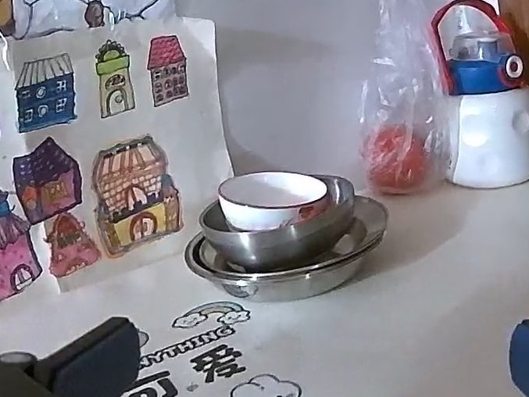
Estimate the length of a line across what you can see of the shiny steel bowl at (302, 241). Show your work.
Real size ≈ 11.2 cm
Edge pixels: (211, 245), (353, 209)
Size in pixels = √((353 − 211)² + (245 − 209)²) = 146 px
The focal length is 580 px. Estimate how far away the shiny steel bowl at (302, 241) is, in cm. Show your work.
Distance from the camera = focal length × real size ÷ size in pixels = 580 × 11.2 ÷ 146 = 44.5 cm
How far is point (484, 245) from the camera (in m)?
0.465
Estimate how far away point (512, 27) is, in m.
0.633
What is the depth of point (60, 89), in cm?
46.4
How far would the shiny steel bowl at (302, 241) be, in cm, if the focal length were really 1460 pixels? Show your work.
Distance from the camera = focal length × real size ÷ size in pixels = 1460 × 11.2 ÷ 146 = 112.0 cm
